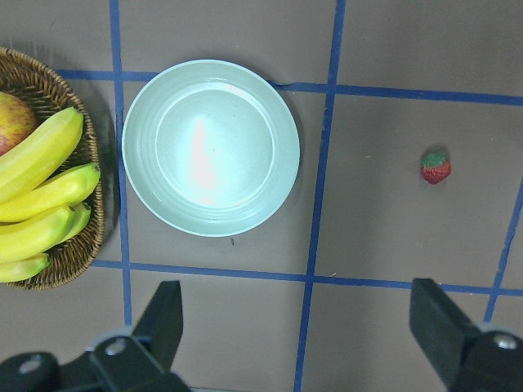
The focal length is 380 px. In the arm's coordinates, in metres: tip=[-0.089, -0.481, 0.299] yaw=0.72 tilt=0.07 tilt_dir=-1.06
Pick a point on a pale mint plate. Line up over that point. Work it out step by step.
Pale mint plate: pixel (211, 142)
Where the gripper would land: (286, 162)
Error right in the image: about -0.086 m
Error up in the image: about 0.021 m
Image right, in the arm's axes = (cos(yaw), sin(yaw)) = (cos(0.72), sin(0.72)) = (0.752, 0.659)
Image up, in the arm's axes = (-sin(yaw), cos(yaw)) = (-0.659, 0.752)
Move = error right * image right + error up * image up = -0.086 * (0.752, 0.659) + 0.021 * (-0.659, 0.752) = (-0.079, -0.041) m
Target = tip + move = (-0.089, -0.481) + (-0.079, -0.041) = (-0.168, -0.522) m
Length of the move = sqrt((-0.079)^2 + (-0.041)^2) = 0.089 m
Lined up before moving (within 0.02 m)? 0.089 >= 0.02, so no
